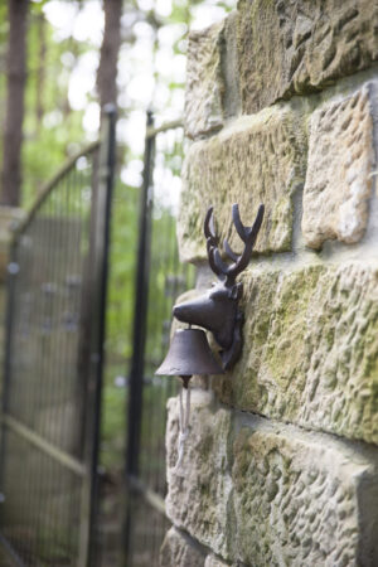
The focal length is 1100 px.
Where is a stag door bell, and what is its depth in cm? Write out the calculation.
Position in the image: (212, 315)
Edges: (177, 469), (237, 204)
Apparent size = √((237 - 177)² + (469 - 204)²) = 272 px
Actual size ≈ 32.9 cm
Depth = focal length × actual size / apparent size = 1100 × 32.9 / 272 = 133.1 cm
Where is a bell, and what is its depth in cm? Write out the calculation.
Position in the image: (189, 355)
Edges: (158, 368), (211, 352)
Apparent size = √((211 - 158)² + (368 - 352)²) = 55 px
Actual size ≈ 6.8 cm
Depth = focal length × actual size / apparent size = 1100 × 6.8 / 55 = 136.0 cm
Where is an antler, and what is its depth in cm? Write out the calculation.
Position in the image: (236, 258)
Edges: (219, 279), (238, 207)
Apparent size = √((238 - 219)² + (279 - 207)²) = 74 px
Actual size ≈ 8.9 cm
Depth = focal length × actual size / apparent size = 1100 × 8.9 / 74 = 132.3 cm
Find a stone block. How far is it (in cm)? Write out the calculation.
Position in the image: (245, 180)
Edges: (182, 258), (297, 115)
Apparent size = √((297 - 182)² + (258 - 115)²) = 184 px
Actual size ≈ 22.1 cm
Depth = focal length × actual size / apparent size = 1100 × 22.1 / 184 = 132.1 cm
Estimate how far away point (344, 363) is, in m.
1.128
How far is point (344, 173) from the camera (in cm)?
114.0
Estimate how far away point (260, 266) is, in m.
1.312
